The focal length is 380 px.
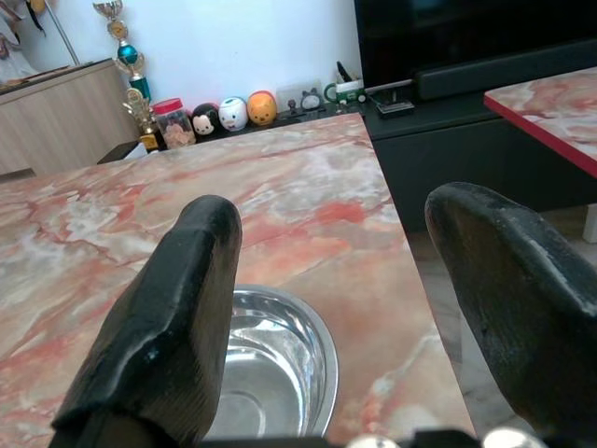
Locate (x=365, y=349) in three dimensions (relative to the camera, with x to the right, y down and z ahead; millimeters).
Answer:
(46, 86, 242)

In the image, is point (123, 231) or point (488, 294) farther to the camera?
point (123, 231)

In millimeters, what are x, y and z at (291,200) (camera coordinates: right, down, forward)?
(-5, -21, 448)

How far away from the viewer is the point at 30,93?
0.925 metres

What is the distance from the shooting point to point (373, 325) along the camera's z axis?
25.9 cm

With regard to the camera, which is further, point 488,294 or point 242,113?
point 242,113

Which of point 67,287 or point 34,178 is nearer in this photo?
point 67,287

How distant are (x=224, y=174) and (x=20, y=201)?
1.364 feet

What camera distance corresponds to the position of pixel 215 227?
77 millimetres

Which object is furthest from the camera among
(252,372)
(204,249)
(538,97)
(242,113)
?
(242,113)

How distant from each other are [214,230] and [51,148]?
1.087 m

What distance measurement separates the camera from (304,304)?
0.225 meters

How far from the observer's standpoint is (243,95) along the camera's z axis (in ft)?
4.509

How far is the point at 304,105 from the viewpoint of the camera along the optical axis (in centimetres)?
132.1

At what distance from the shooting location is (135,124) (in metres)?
1.370

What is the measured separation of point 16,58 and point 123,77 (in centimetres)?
30.6

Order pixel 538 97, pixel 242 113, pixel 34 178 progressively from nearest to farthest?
pixel 538 97 → pixel 34 178 → pixel 242 113

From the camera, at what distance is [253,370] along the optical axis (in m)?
0.245

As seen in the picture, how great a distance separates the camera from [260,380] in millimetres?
237

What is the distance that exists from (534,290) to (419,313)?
21.2 cm

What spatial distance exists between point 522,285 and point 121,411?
0.065 meters

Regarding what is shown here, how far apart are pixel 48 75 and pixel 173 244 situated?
119.6cm

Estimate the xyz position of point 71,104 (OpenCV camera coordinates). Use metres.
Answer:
(-0.636, -0.323, 1.061)
